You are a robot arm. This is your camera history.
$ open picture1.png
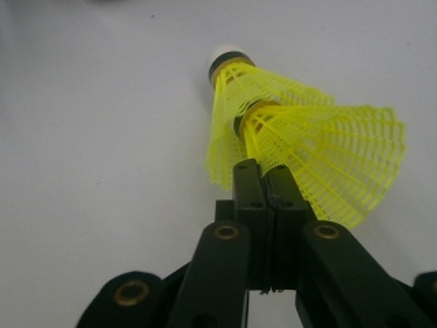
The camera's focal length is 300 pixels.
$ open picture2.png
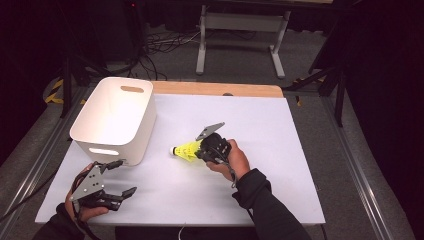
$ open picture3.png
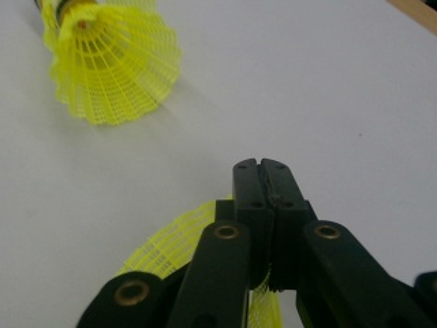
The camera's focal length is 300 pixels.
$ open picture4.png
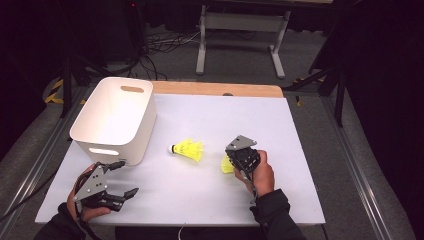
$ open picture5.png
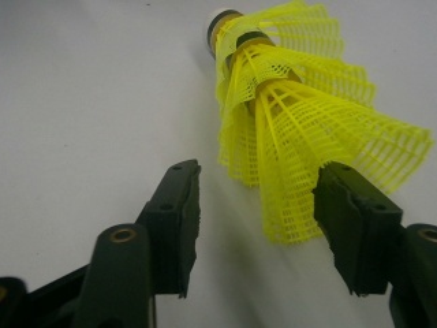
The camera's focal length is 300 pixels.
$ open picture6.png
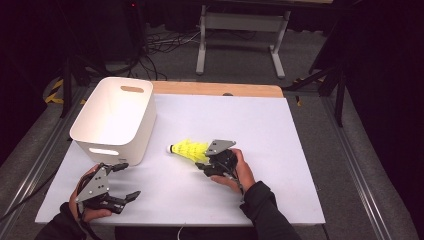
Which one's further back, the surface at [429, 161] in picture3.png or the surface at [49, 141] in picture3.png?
That's the surface at [429, 161] in picture3.png.
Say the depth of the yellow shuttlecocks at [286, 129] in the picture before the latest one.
I'd estimate 10.1 centimetres.
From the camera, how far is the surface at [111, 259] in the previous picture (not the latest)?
Approximately 6.1 centimetres.
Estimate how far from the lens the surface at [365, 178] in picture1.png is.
Its depth is about 15.1 centimetres.
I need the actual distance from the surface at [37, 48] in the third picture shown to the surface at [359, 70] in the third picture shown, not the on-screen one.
23.2 centimetres
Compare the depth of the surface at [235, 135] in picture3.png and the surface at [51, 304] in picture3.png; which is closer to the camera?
The surface at [51, 304] in picture3.png sits closer.
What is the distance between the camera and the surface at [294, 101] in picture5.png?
The surface at [294, 101] in picture5.png sits about 9.2 centimetres away.
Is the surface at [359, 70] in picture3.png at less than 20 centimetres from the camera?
nope
